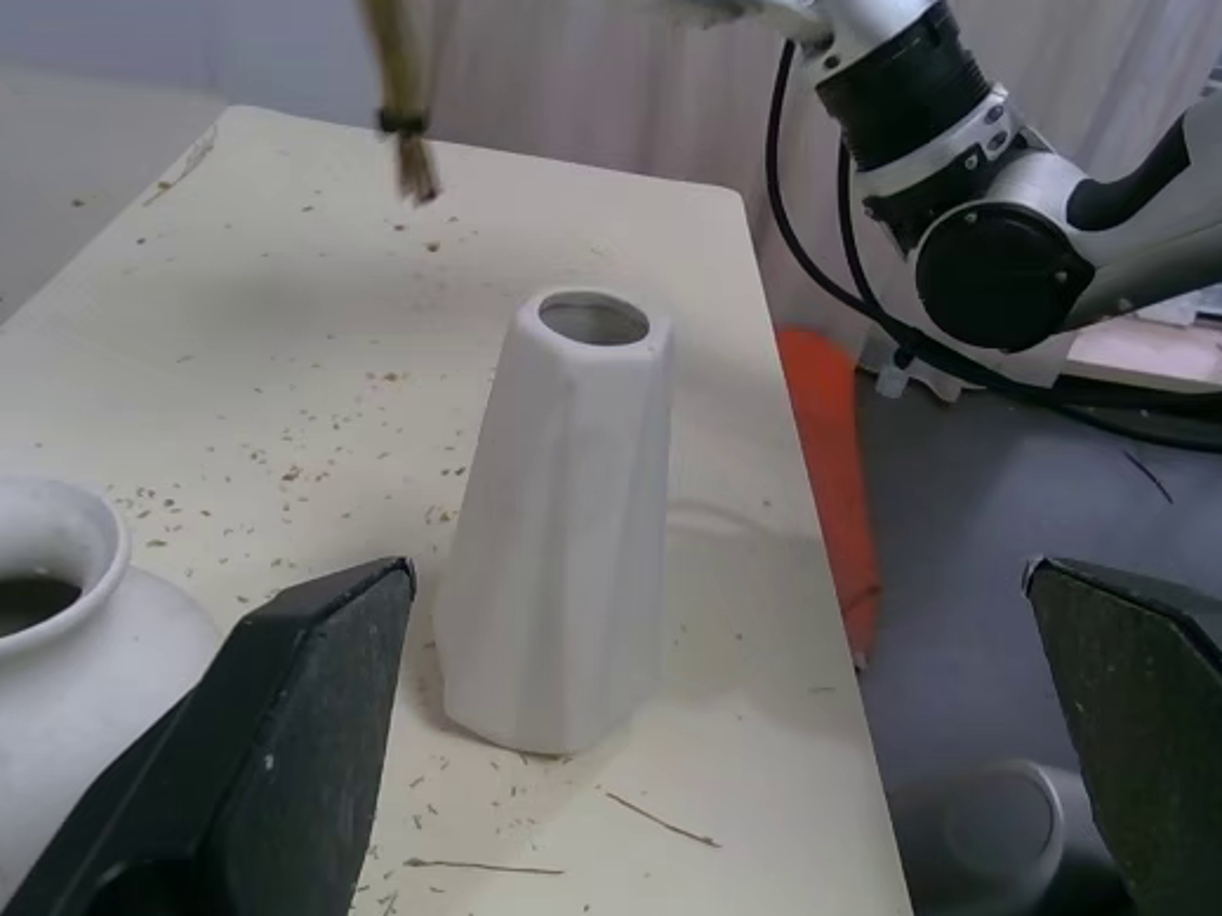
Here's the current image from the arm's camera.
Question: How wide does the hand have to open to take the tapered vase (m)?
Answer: approx. 0.058 meters

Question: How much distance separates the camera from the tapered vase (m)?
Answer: approx. 0.251 meters

